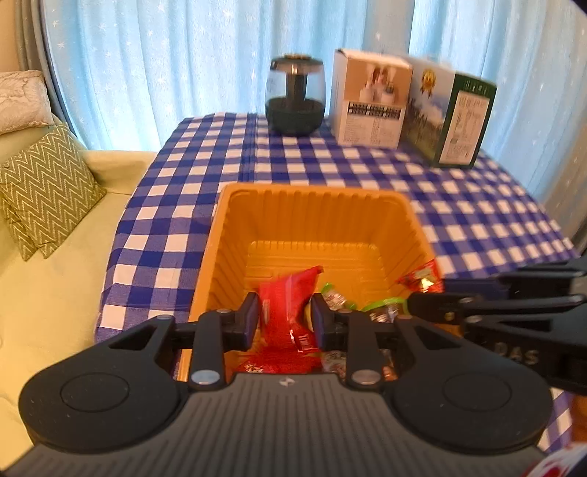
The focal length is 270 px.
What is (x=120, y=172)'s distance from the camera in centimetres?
88.8

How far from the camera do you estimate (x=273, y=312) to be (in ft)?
0.449

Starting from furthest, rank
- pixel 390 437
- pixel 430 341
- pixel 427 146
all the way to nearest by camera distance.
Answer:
pixel 427 146 → pixel 430 341 → pixel 390 437

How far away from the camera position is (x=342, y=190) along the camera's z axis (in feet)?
0.989

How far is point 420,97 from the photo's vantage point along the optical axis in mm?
460

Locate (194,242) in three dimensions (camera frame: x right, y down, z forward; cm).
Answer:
(-11.1, 1.2, 31.9)

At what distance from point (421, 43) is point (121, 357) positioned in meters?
0.915

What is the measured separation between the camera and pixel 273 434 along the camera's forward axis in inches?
1.67

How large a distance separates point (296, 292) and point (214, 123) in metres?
0.565

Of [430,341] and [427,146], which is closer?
[430,341]

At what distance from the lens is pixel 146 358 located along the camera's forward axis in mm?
63

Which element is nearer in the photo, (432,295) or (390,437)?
(390,437)

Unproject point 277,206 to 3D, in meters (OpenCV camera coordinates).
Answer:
(-0.009, -0.028, 0.305)

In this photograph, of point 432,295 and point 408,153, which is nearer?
point 432,295

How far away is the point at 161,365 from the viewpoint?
6.8 centimetres

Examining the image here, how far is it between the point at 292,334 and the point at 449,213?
37.0 cm

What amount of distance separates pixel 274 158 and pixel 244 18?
1.676 feet

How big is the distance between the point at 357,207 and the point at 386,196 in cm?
3.7

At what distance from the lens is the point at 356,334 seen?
8.2cm

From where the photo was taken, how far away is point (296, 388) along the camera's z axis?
2.22 inches

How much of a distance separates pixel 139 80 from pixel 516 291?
3.636ft

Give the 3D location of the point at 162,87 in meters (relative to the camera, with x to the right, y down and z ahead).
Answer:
(-0.427, -0.499, 0.783)

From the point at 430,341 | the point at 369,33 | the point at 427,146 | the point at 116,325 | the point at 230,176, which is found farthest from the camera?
the point at 369,33
